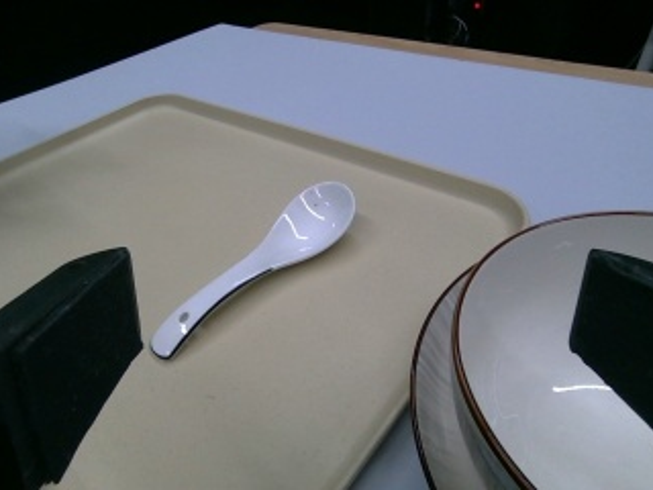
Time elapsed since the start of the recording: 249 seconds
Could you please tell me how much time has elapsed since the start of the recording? 249 seconds
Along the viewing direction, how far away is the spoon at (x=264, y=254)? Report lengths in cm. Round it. 25cm
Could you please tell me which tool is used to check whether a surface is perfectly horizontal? A spirit level
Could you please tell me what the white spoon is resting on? A beige tray
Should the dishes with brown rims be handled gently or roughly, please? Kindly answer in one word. Gently
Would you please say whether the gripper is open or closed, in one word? Open
